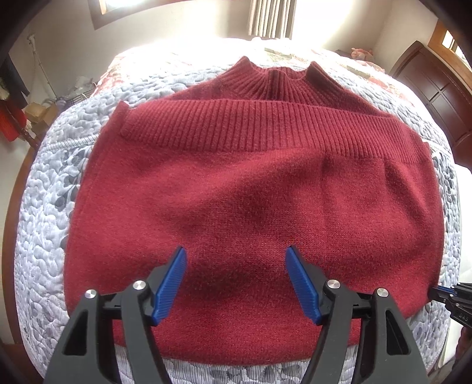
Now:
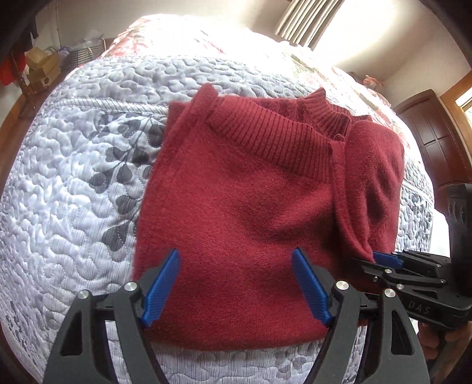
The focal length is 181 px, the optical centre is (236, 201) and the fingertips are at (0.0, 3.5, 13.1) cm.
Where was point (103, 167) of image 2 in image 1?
[62, 192]
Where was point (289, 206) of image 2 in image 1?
[196, 186]
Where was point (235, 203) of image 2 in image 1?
[140, 198]
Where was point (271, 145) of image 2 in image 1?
[176, 132]
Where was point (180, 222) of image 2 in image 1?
[91, 222]
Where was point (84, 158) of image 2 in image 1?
[53, 188]
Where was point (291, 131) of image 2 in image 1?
[200, 111]
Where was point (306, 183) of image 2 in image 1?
[221, 158]
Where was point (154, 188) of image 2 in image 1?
[79, 198]
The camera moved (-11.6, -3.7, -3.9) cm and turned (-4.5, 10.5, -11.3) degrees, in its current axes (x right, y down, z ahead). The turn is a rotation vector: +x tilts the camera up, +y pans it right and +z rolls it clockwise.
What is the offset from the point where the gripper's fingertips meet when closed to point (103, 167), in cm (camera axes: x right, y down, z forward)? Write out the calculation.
Match in image 1: (62, 192)
Lens distortion: too large to triangulate
Depth by eye: about 15.3 cm
Right of the camera: about -14.1 cm
Down from the camera: about -3.5 cm
From the fingertips = (right, down, depth) - fingertips = (-14.1, -3.5, 15.3) - (0.0, 3.5, 13.1) = (-14.1, -7.0, 2.2) cm
Between the fingers? no
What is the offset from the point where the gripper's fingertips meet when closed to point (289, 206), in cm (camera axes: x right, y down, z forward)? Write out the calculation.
Match in image 1: (196, 186)
Lens distortion: small
Corrected for the turn = (196, 186) rotated by (4.5, -10.5, 11.3) degrees = (164, 159)
Disparity in x = 164 - 289 = -125 px
Pixels from centre = 164 - 236 = -72 px
Depth = (focal length * move right - pixels from centre * move ahead) / disparity = (181 * (-11.6) - (-72) * (-3.9)) / (-125) = (-2099.6 - 280.8) / (-125) = -2380.4 / (-125) = 19.0 cm
Right of the camera: about 5.8 cm
Down from the camera: about 0.5 cm
From the fingertips = (right, down, depth) - fingertips = (5.8, 0.5, 19.0) - (0.0, 3.5, 13.1) = (5.8, -3.0, 5.9) cm
Between the fingers? no
